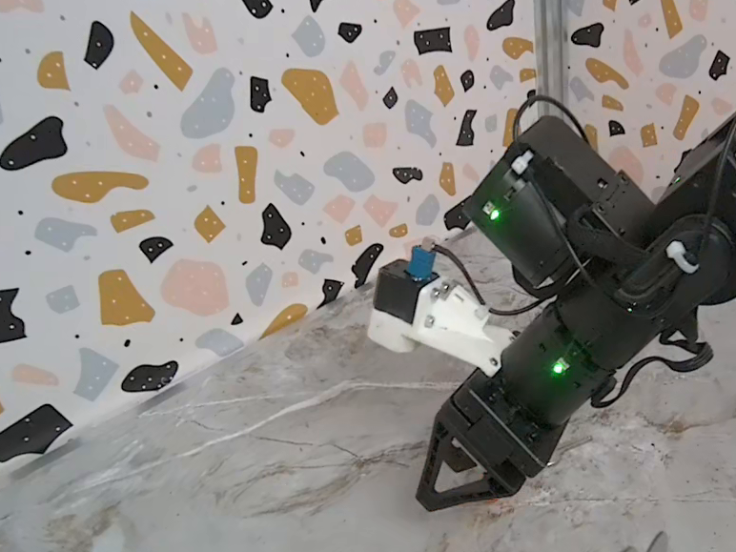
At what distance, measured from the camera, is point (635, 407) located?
1.625ft

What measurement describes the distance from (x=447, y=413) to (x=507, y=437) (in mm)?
40

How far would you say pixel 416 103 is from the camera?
77.0 centimetres

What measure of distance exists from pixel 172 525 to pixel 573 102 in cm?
67.4

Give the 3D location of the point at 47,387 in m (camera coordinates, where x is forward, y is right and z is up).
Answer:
(0.633, -0.258, -0.095)

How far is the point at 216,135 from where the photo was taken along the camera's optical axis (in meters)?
0.662

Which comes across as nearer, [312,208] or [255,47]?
[255,47]

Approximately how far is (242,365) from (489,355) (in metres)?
0.343

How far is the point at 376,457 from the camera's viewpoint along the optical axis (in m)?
0.517

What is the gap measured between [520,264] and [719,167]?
11.6 cm

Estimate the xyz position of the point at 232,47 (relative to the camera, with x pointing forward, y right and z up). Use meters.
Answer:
(0.649, -0.104, 0.179)

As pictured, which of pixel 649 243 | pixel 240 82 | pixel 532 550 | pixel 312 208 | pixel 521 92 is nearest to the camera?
pixel 649 243

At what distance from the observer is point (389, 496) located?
48.0 cm

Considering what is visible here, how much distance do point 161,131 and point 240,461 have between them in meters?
0.272

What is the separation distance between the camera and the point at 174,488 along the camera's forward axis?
54.1cm

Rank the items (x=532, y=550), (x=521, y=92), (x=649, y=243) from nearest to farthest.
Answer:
(x=649, y=243) → (x=532, y=550) → (x=521, y=92)

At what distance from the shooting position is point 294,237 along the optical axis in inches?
28.63

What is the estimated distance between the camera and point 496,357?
0.379 m

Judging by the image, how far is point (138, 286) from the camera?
65.6cm

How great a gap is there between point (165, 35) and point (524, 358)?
16.31 inches

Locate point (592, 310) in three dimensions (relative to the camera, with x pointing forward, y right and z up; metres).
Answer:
(0.334, 0.122, -0.017)

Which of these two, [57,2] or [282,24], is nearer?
[57,2]

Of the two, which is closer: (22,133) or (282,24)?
(22,133)
